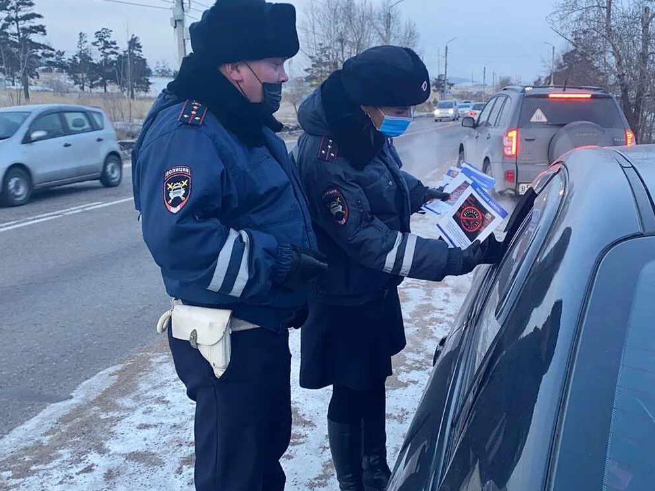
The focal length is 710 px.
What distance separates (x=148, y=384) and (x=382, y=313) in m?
1.95

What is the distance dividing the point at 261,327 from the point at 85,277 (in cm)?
528

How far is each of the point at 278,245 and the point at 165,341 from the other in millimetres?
3175

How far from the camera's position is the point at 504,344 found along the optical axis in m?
1.47

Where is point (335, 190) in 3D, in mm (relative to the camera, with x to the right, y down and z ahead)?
(27, -189, 2422)

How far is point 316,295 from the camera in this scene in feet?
8.75

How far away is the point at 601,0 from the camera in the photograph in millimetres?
15636

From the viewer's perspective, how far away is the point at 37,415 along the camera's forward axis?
3810 mm

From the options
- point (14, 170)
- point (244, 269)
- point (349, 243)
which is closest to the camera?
point (244, 269)

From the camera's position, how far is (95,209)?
11.0m

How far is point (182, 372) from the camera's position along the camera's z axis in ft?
7.08

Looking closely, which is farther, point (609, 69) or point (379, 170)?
point (609, 69)

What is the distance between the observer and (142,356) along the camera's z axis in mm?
4664

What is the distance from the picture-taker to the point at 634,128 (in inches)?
535

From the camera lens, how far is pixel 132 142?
69.2 ft

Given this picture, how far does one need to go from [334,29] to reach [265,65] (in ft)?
158

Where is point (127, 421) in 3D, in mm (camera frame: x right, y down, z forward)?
(-1026, 899, 3631)

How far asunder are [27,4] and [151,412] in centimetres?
5066

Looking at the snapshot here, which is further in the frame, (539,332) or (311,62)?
(311,62)

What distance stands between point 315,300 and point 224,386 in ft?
2.24

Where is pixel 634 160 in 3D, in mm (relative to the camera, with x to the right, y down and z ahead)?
(844, -234, 1971)

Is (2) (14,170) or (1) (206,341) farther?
(2) (14,170)

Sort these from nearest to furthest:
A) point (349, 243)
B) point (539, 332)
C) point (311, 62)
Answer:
point (539, 332) → point (349, 243) → point (311, 62)
